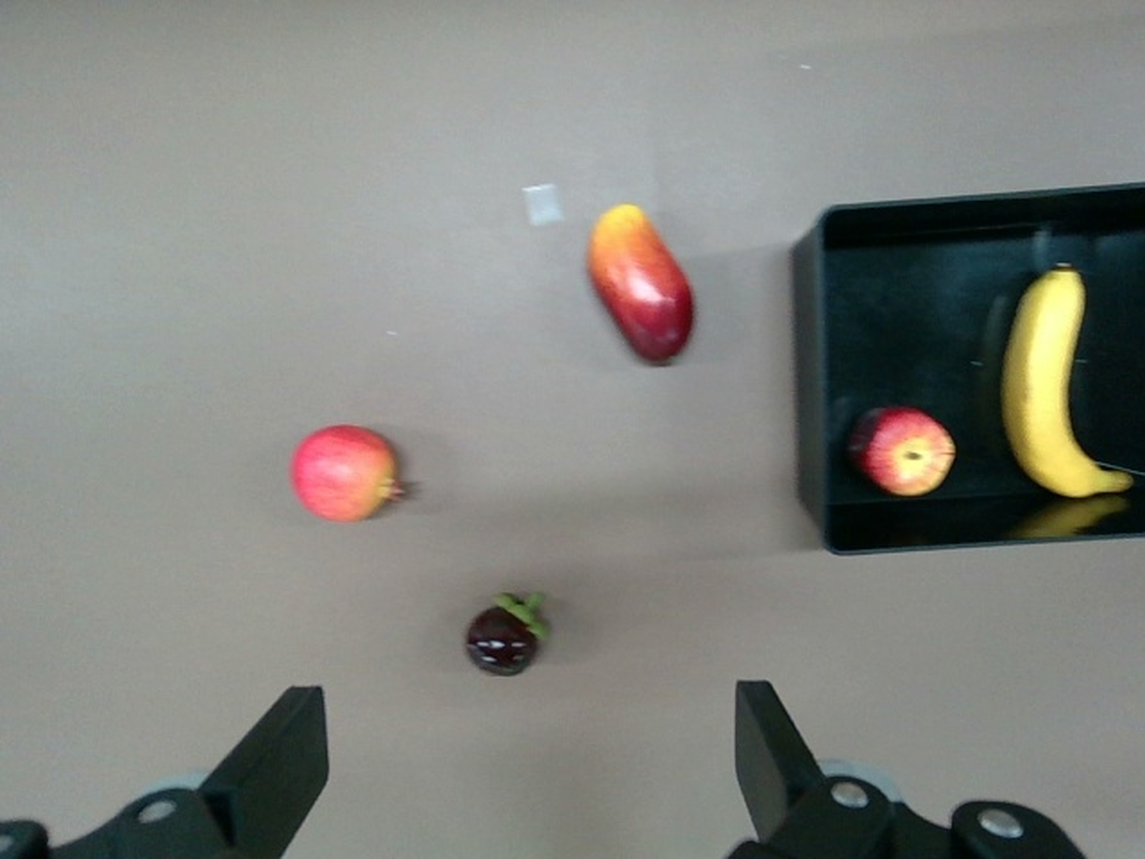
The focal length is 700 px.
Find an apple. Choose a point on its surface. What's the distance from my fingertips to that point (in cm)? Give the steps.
Where the fingertips would meet: at (534, 699), depth ≈ 16.4 cm
Apple: at (902, 451), depth ≈ 51.5 cm
Ahead = object depth − fingertip depth = 51.5 − 16.4 = 35.1 cm
Right of the fingertips ≈ 25.2 cm
Down from the fingertips ≈ -5.1 cm
Distance = √(ahead² + right² + down²) = √(35.1² + 25.2² + (-5.1)²) = 43.5 cm
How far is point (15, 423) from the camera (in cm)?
59.5
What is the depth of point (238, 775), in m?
0.115
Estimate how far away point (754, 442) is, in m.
0.578
